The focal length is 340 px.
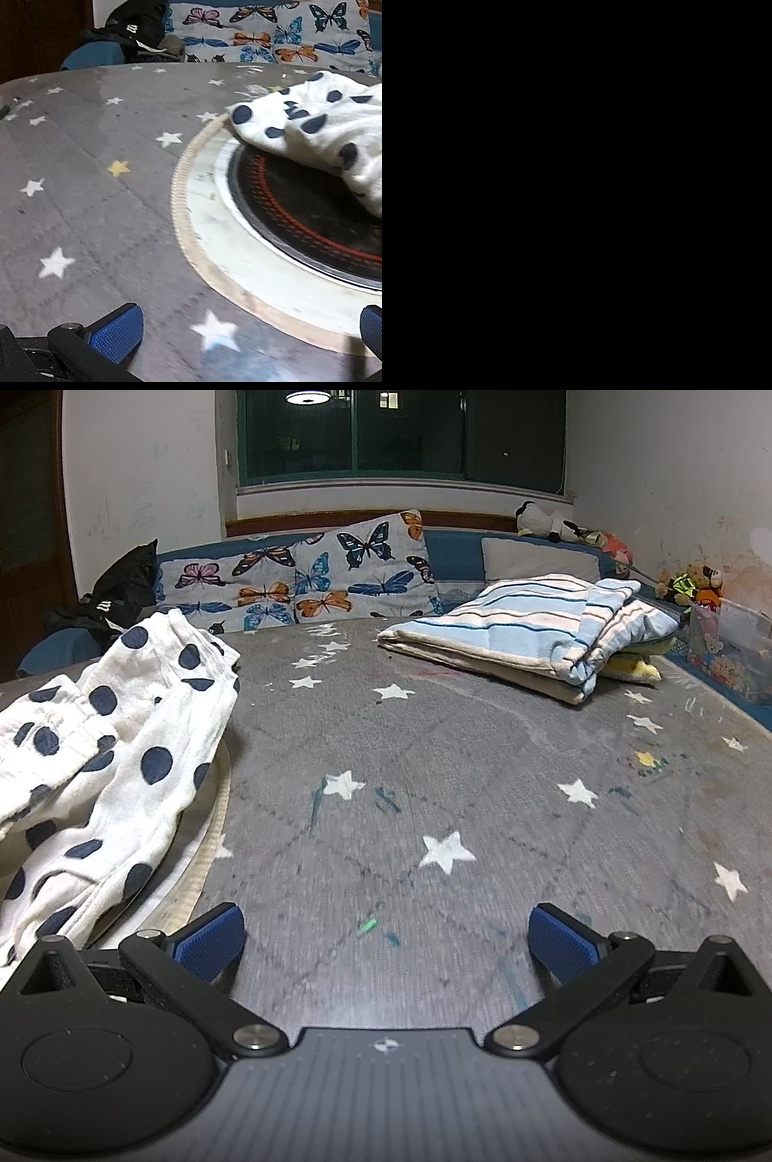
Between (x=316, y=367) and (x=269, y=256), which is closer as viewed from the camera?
(x=316, y=367)

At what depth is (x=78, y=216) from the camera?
228mm

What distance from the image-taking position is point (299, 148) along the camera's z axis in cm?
25.3

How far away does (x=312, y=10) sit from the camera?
5.203 ft

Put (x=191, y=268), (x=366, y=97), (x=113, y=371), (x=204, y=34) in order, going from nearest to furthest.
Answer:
1. (x=113, y=371)
2. (x=191, y=268)
3. (x=366, y=97)
4. (x=204, y=34)

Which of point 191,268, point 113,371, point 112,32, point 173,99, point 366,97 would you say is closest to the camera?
point 113,371

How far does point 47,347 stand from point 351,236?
0.607ft

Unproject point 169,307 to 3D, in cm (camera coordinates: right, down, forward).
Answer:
(-1.2, 5.8, 16.4)

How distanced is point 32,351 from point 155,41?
5.225ft

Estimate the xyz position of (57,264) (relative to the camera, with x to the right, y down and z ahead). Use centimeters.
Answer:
(-8.3, 4.2, 19.3)

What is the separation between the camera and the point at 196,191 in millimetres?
245

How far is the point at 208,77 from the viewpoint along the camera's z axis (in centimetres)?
46.4

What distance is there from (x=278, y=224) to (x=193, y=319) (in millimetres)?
88

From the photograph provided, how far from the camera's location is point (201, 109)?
0.37 meters

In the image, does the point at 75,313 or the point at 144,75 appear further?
the point at 144,75

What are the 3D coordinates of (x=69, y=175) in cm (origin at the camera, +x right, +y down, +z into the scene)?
(-10.3, -1.5, 27.4)

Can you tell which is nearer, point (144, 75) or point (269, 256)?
point (269, 256)

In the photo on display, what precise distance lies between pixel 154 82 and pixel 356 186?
13.00 inches

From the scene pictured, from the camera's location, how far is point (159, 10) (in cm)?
169.1

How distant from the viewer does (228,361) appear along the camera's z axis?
138 millimetres

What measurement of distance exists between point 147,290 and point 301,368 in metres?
0.09

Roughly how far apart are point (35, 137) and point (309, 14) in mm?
1738

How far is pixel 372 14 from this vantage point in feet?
5.28
